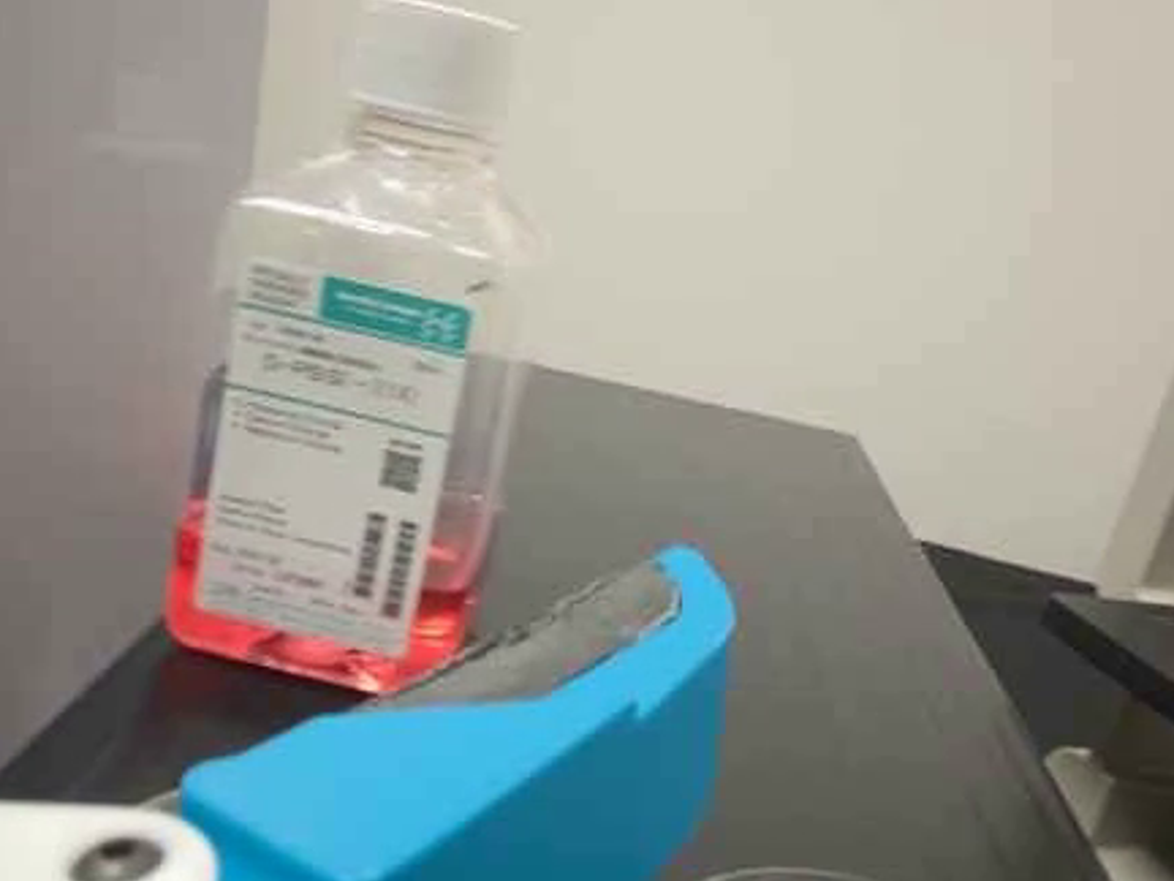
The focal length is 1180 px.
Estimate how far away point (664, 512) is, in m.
0.489
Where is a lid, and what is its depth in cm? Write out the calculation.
Pixel: (428, 63)
Opposite edges: (358, 49), (507, 81)
Span in pixels = √((507 − 358)² + (81 − 49)²) = 152 px
Physical span ≈ 3.6 cm
Depth = focal length × physical span ÷ span in pixels = 1180 × 3.6 ÷ 152 = 27.9 cm
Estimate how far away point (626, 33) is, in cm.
102.7
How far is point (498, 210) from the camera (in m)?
0.293
